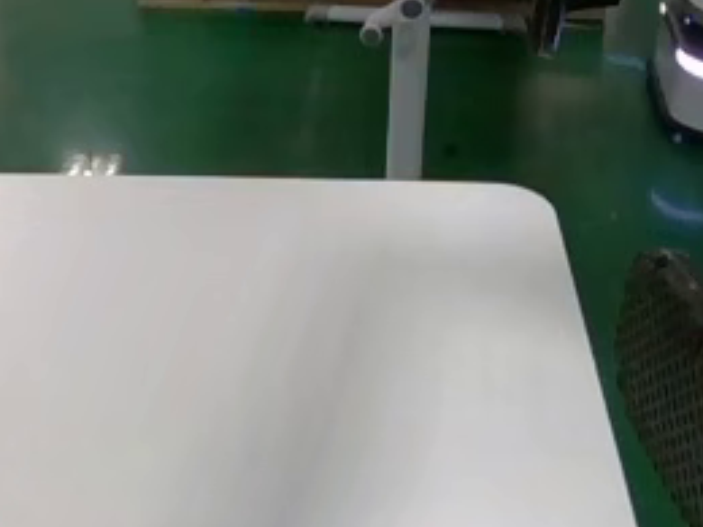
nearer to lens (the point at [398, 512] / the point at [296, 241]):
point at [398, 512]
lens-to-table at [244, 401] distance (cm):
77
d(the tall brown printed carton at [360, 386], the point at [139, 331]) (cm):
no tall brown printed carton in this image
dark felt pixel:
not found
